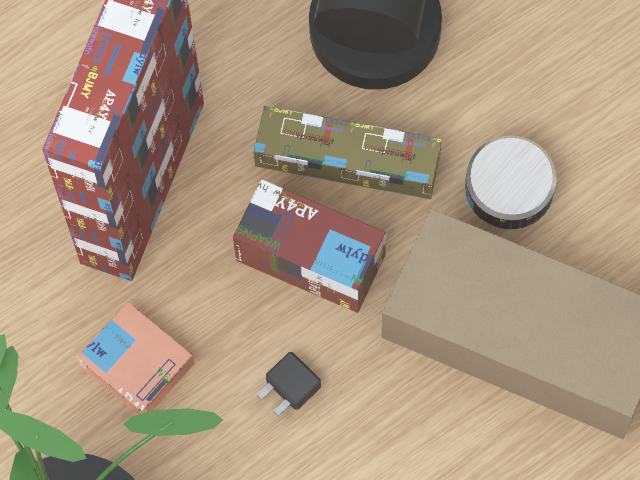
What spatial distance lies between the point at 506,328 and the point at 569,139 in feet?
0.783

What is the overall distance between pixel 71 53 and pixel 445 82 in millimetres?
366

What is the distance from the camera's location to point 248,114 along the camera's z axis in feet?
7.985

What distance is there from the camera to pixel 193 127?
2425 mm

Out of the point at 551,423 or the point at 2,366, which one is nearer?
the point at 2,366

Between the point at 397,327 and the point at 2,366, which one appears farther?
the point at 397,327

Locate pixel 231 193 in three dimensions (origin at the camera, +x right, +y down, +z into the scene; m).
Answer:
(-0.085, -0.044, 2.408)

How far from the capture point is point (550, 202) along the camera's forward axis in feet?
7.808

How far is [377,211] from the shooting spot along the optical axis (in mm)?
2399

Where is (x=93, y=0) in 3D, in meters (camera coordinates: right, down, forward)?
(-0.223, -0.235, 2.476)

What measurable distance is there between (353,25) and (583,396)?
0.402 metres

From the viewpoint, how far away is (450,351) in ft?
7.554

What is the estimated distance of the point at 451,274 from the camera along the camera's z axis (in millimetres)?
2294

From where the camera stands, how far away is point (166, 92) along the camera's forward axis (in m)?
2.250

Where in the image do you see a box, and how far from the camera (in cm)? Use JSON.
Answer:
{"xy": [125, 129], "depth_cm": 213.6}

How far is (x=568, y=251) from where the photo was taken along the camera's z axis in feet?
7.819

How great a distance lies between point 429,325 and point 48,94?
454 millimetres

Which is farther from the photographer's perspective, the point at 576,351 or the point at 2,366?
the point at 576,351
